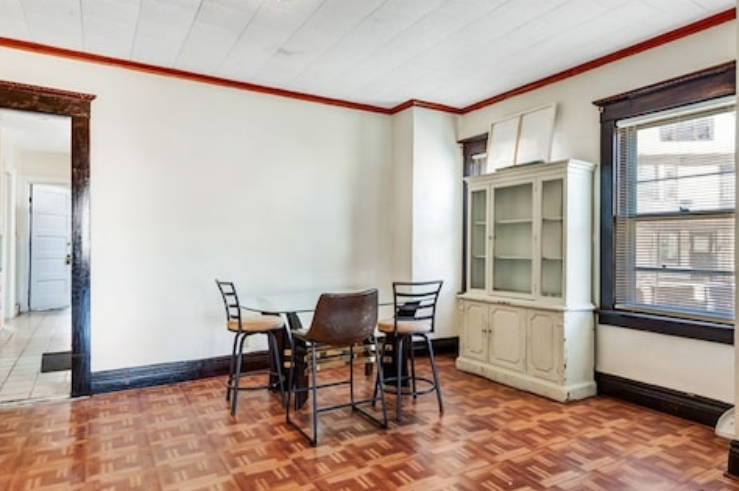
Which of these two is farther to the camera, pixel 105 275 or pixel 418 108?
pixel 418 108

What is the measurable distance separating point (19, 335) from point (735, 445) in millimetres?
7271

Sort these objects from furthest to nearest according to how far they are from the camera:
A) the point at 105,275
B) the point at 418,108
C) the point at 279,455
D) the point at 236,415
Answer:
the point at 418,108
the point at 105,275
the point at 236,415
the point at 279,455

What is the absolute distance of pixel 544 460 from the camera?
2.65 meters

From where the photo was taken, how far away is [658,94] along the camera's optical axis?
135 inches

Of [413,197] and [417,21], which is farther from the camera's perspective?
[413,197]

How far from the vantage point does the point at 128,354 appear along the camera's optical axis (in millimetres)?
4116

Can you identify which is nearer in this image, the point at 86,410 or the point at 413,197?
the point at 86,410

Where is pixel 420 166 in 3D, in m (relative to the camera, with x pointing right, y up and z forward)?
(0.54, 0.83, 5.13)

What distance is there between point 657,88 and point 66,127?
6.43m

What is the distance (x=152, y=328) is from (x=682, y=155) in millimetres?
4306

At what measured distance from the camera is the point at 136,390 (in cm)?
407

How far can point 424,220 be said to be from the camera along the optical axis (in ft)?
16.9

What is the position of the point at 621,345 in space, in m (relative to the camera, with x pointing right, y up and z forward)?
(1.94, -0.77, 3.70)

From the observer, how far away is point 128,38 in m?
3.64

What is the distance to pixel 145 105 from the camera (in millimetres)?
4201

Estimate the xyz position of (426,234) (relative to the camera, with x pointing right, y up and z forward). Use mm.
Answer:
(609, 114, 5170)

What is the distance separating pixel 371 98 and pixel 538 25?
6.78 ft

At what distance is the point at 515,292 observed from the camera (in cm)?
429

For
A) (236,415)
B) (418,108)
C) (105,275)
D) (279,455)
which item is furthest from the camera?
(418,108)

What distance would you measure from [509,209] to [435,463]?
2513 mm

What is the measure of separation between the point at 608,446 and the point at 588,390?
99cm

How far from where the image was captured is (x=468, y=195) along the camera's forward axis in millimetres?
5154
